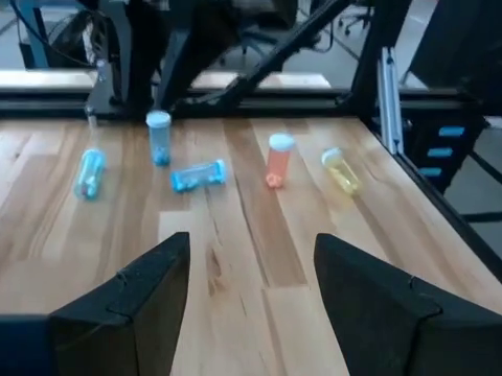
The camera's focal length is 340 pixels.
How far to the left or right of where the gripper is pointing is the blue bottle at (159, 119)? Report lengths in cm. 9.0 to the left
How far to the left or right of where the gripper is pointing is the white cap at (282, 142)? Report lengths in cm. 4.7 to the right
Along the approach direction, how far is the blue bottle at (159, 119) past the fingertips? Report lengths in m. 0.295
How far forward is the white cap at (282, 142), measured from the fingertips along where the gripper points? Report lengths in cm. 26.3
